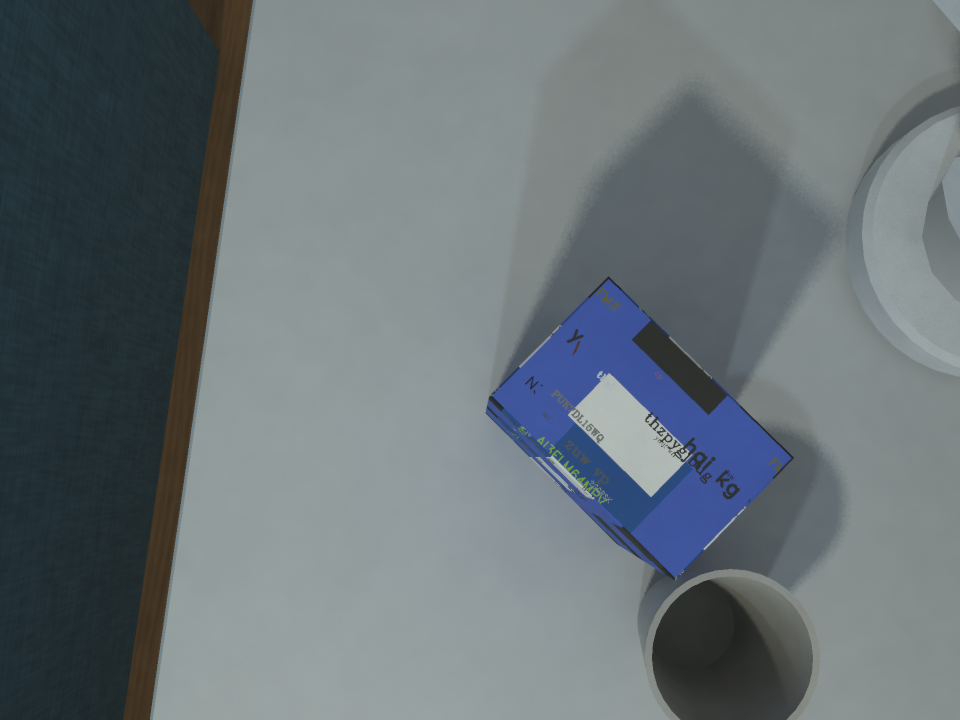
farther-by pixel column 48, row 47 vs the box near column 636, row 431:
17 inches
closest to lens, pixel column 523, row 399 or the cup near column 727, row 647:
Pixel column 523, row 399
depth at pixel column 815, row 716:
25 inches
